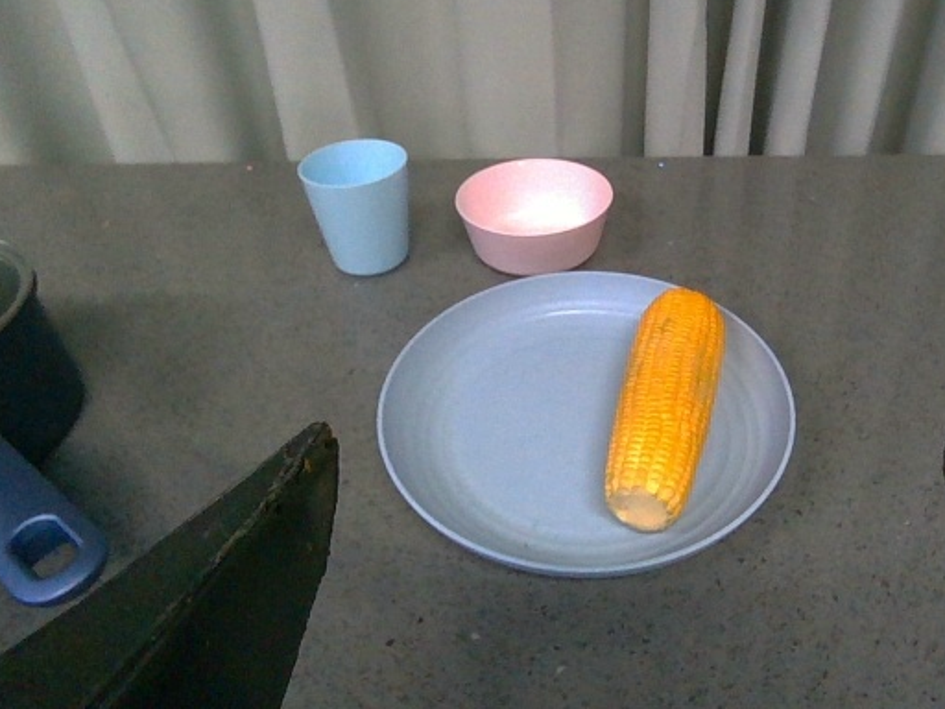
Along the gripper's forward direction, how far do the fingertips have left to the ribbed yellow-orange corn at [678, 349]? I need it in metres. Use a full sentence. The ribbed yellow-orange corn at [678, 349] lies ahead of the gripper tips, along the gripper axis, by 0.25m.
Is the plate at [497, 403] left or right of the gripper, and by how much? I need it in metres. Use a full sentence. With respect to the gripper tips, the lateral displacement of the plate at [497, 403] is 0.06m left.
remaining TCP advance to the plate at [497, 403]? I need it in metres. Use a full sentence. In the gripper's forward direction, the gap from the tips to the plate at [497, 403] measures 0.26m.
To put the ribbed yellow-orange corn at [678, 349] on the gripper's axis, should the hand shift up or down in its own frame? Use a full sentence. For pointing at the ribbed yellow-orange corn at [678, 349], the required vertical shift in gripper coordinates is down.
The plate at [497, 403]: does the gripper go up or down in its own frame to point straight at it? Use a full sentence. In gripper coordinates, pointing straight at the plate at [497, 403] requires the gripper to move down.
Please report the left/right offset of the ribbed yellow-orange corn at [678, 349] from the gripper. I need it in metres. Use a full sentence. The off-center distance of the ribbed yellow-orange corn at [678, 349] from the gripper centerline is 0.05m right.
